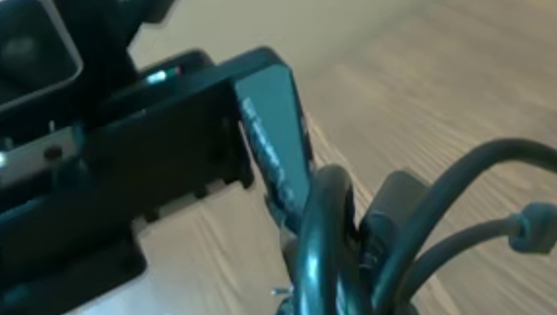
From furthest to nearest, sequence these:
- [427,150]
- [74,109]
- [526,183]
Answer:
[427,150] > [526,183] > [74,109]

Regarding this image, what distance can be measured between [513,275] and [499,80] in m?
0.293

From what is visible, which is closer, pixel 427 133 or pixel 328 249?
pixel 328 249

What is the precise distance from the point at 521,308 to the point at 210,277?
337 mm

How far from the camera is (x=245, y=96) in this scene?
0.204m

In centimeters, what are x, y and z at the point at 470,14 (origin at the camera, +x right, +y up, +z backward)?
(27.8, 20.6, -87.2)

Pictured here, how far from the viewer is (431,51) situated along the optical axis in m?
0.841

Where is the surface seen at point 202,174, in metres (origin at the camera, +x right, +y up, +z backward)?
(-0.026, -0.005, -0.232)

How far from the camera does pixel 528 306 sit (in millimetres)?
461

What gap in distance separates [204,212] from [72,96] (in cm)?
59.0

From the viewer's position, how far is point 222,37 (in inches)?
36.82

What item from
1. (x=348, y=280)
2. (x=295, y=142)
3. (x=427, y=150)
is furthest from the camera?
(x=427, y=150)

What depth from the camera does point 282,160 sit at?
0.627 ft

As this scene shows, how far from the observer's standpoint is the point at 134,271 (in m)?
0.237

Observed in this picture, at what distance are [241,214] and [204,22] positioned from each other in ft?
1.032

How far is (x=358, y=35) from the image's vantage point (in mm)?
988

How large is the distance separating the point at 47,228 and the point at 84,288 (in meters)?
0.025

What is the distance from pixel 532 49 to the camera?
72.3 cm

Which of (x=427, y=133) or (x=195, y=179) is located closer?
(x=195, y=179)

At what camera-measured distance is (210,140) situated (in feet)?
0.733

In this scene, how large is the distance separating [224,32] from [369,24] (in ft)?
0.761

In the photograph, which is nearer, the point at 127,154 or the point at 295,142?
the point at 295,142

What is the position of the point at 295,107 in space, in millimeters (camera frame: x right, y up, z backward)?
(6, 16, -200)
